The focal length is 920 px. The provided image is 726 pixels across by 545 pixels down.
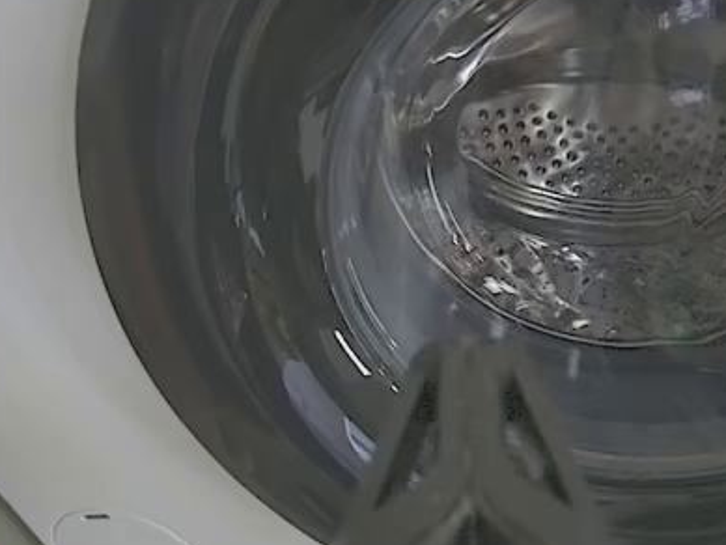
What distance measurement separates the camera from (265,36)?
34.0 centimetres

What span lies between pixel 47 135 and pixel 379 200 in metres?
0.144

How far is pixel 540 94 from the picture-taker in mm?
377

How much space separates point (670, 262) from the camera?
418mm

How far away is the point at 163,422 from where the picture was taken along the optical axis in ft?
1.643

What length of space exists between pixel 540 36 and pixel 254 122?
0.118 metres

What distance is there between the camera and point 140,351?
423 mm

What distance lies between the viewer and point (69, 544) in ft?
1.912

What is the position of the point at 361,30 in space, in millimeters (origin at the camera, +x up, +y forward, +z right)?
(92, 346, -2)

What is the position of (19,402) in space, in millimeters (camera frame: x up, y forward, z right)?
(-69, 512, -183)

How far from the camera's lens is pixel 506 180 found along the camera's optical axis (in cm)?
40.7

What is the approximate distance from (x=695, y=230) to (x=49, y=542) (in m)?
0.426

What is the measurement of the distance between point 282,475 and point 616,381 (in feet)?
0.568

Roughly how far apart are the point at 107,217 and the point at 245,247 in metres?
0.056

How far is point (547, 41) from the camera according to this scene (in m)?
0.358

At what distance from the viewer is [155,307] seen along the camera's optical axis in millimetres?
409

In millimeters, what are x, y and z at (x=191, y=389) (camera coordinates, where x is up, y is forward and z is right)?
(-53, 432, -79)
